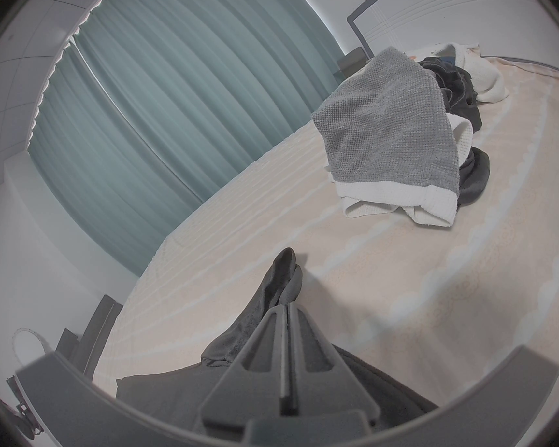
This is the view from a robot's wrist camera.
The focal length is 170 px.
Input: How far back from the lens is the spot at pixel (293, 95)? A rough figure will do.
Output: 43 inches
Input: quick check: the spot at pixel (141, 305) or the spot at pixel (208, 69) closer to cam?
Output: The spot at pixel (141, 305)
Input: which one is more distant the spot at pixel (228, 107) or the spot at pixel (254, 206)
Output: The spot at pixel (228, 107)
Input: For the spot at pixel (183, 279) and the spot at pixel (290, 148), which is farther from the camera?
Output: The spot at pixel (290, 148)
